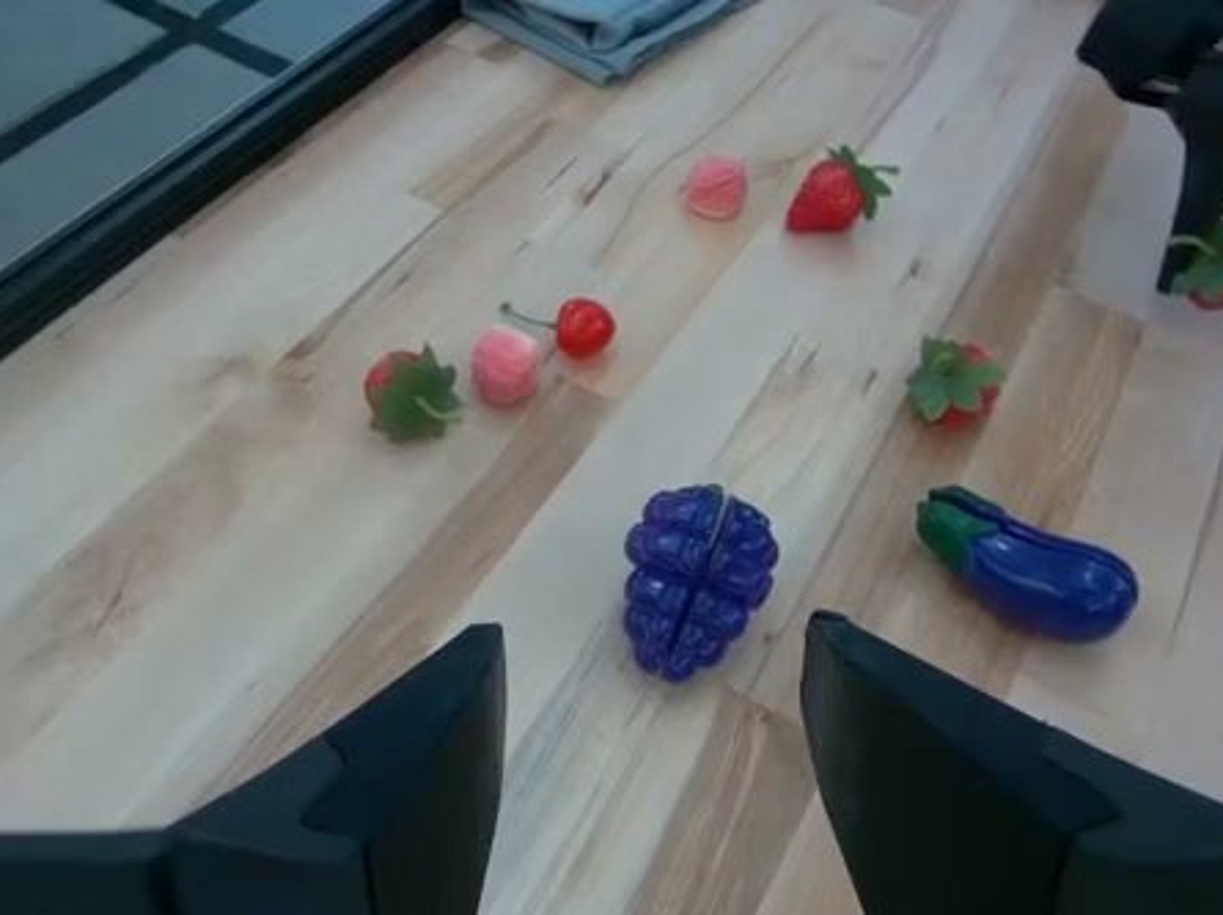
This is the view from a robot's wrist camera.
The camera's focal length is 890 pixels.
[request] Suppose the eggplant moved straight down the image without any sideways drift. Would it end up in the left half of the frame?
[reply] no
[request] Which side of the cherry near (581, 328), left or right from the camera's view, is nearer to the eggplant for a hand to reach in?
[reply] right
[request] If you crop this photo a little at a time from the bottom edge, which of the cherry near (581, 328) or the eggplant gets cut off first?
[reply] the eggplant
